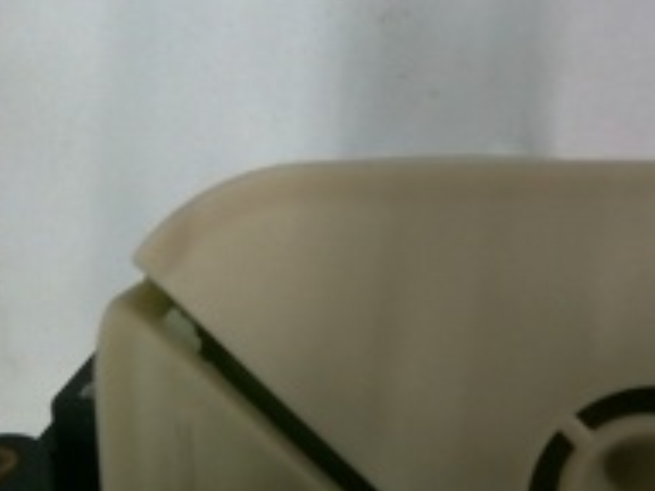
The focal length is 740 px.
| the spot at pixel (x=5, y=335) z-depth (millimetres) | 180 |
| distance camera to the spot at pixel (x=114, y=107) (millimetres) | 173 |
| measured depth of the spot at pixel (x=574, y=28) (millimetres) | 162 |
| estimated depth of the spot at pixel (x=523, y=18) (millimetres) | 163 |
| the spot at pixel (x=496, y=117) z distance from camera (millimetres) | 166 |
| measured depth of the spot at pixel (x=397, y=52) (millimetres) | 166 |
